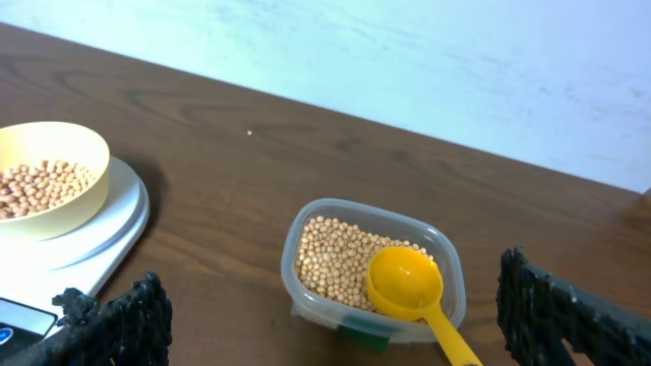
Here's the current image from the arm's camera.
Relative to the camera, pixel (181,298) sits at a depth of 30.3 cm.
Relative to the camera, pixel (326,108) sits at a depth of 58.0 cm.
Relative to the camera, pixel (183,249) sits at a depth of 33.7 cm.
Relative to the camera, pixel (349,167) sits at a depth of 48.1 cm.
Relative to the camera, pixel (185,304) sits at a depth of 30.0 cm.
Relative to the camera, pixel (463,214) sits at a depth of 46.3 cm.
